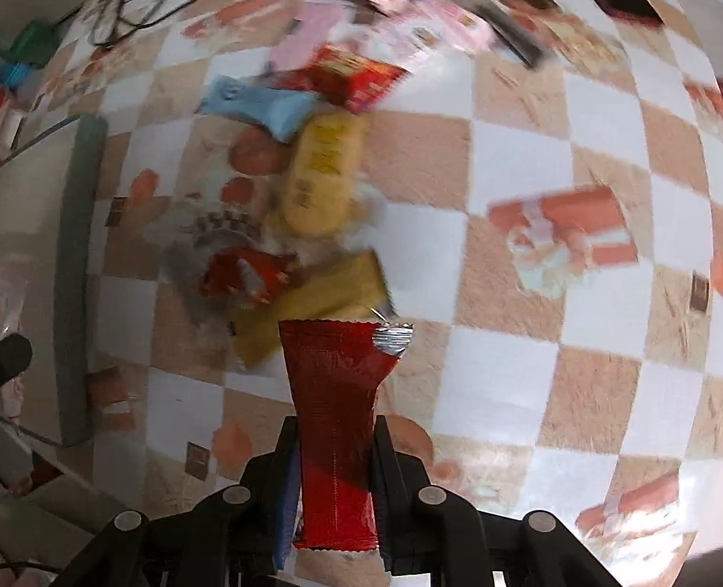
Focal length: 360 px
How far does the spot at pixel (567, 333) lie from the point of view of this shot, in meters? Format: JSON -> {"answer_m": 0.180}
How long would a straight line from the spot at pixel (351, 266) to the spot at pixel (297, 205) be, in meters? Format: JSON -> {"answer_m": 0.046}
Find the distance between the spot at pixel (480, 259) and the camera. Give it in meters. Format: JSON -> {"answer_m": 0.190}
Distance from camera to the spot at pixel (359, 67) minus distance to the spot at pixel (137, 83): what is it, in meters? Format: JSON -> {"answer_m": -0.060}
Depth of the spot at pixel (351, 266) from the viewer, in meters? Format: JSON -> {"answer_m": 0.189}
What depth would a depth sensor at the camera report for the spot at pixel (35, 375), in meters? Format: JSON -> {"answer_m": 0.200}
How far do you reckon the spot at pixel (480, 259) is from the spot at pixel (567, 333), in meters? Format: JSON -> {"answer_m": 0.066}
